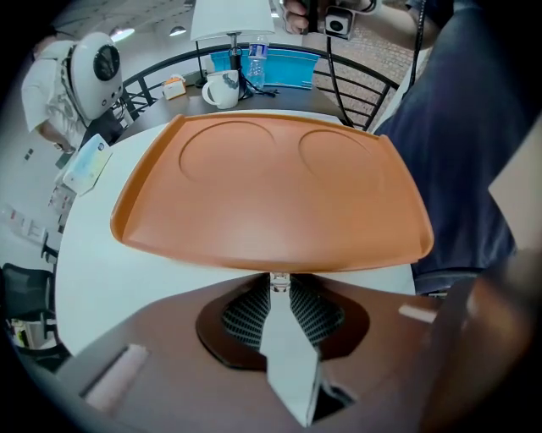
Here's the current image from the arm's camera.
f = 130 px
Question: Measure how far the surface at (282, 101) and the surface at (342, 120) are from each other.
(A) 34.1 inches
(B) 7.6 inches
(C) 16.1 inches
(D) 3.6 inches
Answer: (B) 7.6 inches

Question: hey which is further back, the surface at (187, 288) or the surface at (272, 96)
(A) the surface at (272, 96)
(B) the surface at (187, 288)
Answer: (A) the surface at (272, 96)

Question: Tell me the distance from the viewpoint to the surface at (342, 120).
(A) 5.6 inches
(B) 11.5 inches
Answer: (B) 11.5 inches

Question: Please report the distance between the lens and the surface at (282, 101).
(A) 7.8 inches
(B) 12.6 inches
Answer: (B) 12.6 inches

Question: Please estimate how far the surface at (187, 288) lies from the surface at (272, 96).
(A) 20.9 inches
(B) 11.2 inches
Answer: (A) 20.9 inches

